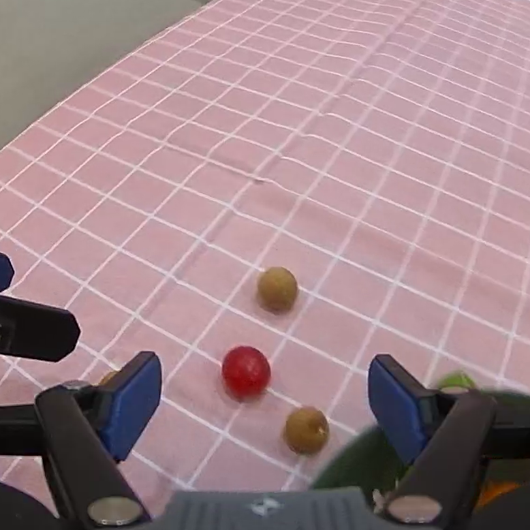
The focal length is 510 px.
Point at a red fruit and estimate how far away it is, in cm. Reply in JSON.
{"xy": [245, 371], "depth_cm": 28.4}
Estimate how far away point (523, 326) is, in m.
0.330
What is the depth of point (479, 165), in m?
0.442
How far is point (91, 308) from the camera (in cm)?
32.9
